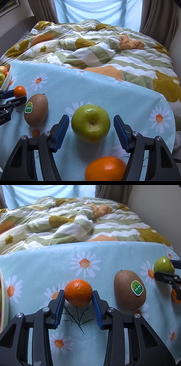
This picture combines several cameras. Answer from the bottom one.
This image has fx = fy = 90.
will need to grip the small mandarin at [78, 292], how wide is it
Use inches. -> ~1.4 inches
When you look at this picture and think about how far things are from the camera, which would you say is nearer, the daisy tablecloth at [50, 267] or the white bowl at [3, 297]? -> the white bowl
The small mandarin at [78, 292] or the rumpled flowered quilt at [64, 220]: which one is farther away from the camera? -> the rumpled flowered quilt
